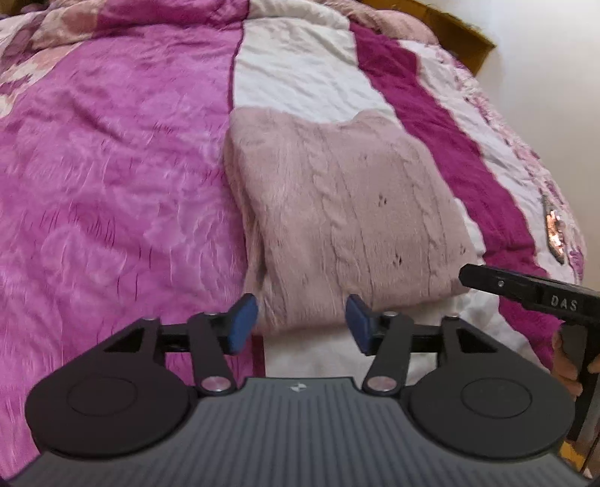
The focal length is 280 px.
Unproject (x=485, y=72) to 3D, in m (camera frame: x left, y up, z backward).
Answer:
(-1.419, 1.248, -1.519)

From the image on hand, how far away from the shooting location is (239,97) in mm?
359

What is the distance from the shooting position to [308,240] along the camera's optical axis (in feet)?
0.618

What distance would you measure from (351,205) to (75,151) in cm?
29.3

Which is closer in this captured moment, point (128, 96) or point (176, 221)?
point (176, 221)

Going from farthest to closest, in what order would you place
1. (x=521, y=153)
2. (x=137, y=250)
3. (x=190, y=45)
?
(x=521, y=153) → (x=190, y=45) → (x=137, y=250)

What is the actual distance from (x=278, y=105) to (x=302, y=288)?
289 millimetres

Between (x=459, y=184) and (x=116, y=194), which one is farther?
(x=459, y=184)

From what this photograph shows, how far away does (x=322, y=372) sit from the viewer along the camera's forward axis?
0.190 m

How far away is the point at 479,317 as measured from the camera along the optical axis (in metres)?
0.259

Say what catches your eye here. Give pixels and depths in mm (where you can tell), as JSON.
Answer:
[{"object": "pale pink cable-knit sweater", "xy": [337, 209]}, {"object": "bedspread", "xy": [111, 180], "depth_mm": 222}]

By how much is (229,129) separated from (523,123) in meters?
1.976

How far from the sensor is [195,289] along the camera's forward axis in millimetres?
200

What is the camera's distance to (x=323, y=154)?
0.238 metres

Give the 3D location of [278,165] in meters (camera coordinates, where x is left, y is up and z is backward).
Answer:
(0.017, 0.054, -0.214)

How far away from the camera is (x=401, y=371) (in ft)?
0.212

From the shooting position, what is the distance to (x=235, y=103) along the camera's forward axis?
34.8cm

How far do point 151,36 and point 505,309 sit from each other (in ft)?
2.655
